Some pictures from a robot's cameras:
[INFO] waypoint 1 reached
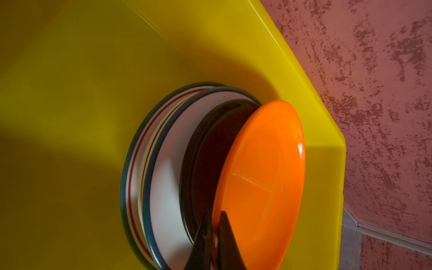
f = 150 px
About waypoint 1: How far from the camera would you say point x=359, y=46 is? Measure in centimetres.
16.0 centimeters.
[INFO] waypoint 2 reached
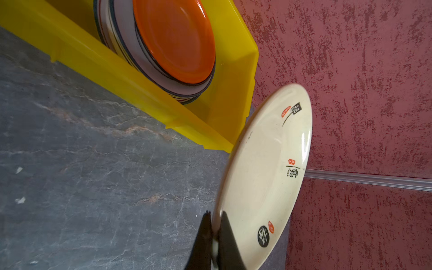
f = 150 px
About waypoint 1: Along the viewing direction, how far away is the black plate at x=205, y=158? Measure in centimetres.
12.3 centimeters.
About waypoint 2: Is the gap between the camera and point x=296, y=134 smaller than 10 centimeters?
No.
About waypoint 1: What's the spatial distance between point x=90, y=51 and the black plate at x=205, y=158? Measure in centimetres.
12.8 centimeters.
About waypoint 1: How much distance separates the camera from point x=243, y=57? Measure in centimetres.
15.0 centimeters.
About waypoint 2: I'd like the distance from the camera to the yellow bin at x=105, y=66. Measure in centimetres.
13.9 centimeters.
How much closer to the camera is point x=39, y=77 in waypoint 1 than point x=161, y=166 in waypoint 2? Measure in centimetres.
16.0 centimeters.
